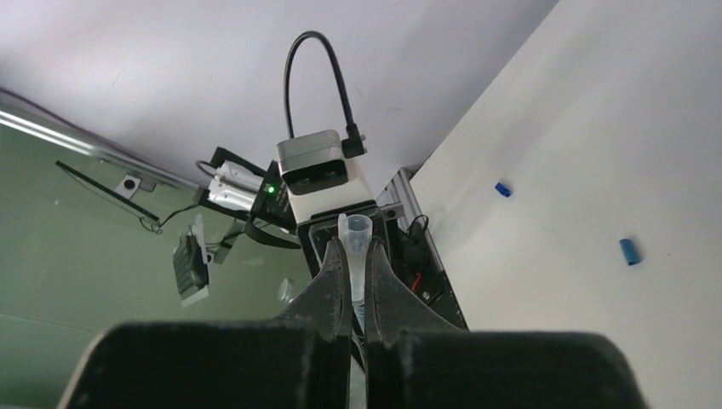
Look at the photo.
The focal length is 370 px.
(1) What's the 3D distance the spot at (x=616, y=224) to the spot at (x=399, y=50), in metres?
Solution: 0.552 metres
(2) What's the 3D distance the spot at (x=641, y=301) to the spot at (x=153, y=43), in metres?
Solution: 0.904 metres
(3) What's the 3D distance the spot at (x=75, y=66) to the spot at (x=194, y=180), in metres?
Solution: 0.330 metres
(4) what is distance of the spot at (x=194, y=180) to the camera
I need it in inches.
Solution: 36.5 inches
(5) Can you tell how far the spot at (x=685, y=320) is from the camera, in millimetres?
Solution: 361 millimetres
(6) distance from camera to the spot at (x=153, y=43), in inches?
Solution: 28.6 inches
